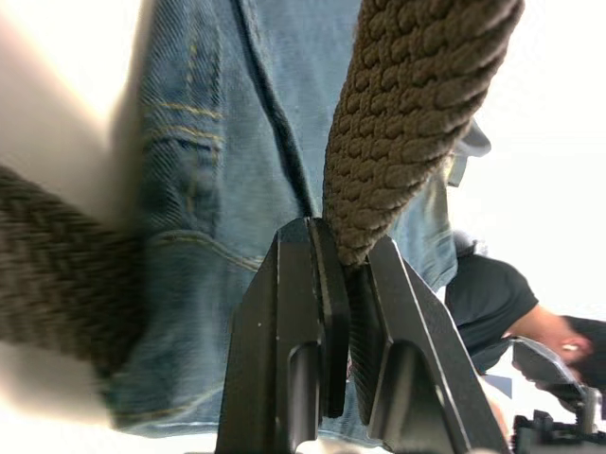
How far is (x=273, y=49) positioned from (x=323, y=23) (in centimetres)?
5.0

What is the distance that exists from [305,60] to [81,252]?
5.10 inches

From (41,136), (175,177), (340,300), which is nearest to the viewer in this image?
(340,300)

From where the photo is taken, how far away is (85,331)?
0.089 meters

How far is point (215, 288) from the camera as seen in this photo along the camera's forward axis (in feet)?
0.372

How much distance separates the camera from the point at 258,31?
0.142 meters

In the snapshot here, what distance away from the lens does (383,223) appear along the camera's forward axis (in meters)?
0.065

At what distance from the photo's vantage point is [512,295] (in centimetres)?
92.2

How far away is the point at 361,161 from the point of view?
6.6cm

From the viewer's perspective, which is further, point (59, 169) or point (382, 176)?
point (59, 169)

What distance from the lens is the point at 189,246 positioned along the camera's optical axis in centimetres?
10.7

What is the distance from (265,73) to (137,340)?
0.106 m

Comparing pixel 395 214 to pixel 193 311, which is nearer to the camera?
pixel 395 214

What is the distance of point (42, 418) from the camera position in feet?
0.280

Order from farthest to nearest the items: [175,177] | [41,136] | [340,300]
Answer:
1. [175,177]
2. [41,136]
3. [340,300]

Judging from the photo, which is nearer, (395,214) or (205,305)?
(395,214)

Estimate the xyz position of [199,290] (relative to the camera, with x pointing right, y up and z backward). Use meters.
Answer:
(-0.030, -0.019, -0.108)

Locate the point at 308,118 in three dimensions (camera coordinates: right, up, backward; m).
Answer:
(0.002, 0.050, -0.173)

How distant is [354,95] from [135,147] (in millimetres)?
64

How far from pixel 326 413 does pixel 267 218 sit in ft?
0.292

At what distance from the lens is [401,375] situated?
60 millimetres

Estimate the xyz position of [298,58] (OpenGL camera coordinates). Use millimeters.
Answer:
(-2, 76, -168)
